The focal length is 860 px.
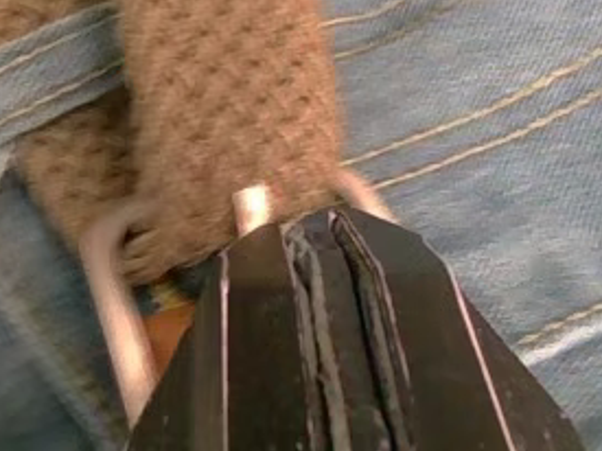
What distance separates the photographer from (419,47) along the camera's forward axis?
0.151m

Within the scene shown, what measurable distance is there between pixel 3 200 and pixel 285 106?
48 mm

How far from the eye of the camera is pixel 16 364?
11.7 cm

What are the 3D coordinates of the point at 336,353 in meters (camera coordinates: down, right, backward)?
(0.010, 0.003, -0.069)

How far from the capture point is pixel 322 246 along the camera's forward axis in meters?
0.081

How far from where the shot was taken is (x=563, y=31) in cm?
15.4

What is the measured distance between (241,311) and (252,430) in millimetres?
12

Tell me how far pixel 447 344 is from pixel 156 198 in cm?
4.4

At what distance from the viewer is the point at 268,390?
0.210 ft

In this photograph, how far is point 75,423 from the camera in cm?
11.4

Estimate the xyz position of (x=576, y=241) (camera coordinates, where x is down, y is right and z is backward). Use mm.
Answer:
(2, 43, -136)

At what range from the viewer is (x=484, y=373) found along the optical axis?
0.223ft

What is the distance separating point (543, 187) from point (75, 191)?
0.241ft

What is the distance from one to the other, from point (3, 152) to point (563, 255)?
0.086 metres

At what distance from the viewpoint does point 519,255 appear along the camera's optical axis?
0.437 feet

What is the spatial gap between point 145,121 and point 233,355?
0.043m

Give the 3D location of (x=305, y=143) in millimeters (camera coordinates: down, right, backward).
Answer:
(-10, 0, -101)

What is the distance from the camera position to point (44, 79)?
4.81 inches
